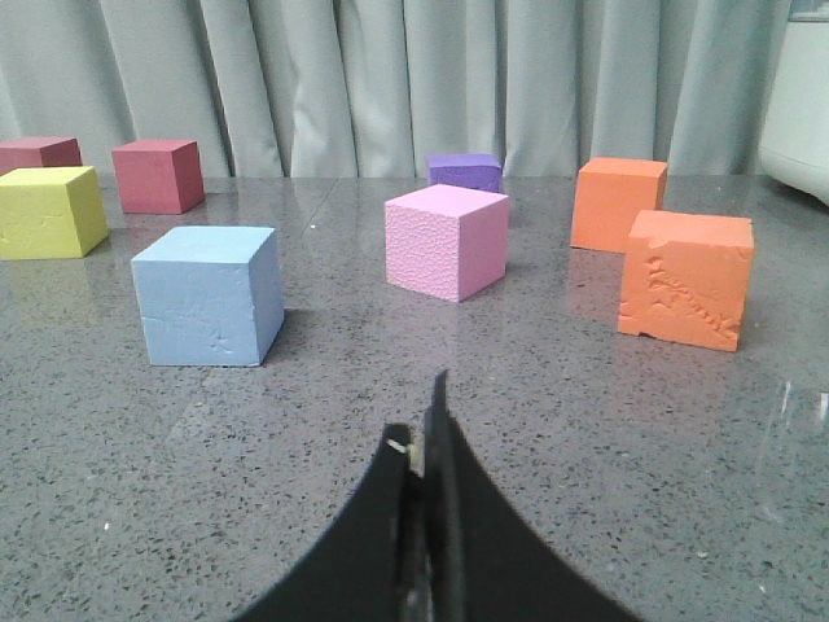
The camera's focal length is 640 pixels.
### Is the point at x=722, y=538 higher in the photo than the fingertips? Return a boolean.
false

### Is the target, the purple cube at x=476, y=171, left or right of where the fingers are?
right

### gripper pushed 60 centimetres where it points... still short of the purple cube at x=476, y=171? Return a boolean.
false

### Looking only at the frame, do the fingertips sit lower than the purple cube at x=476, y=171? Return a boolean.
true

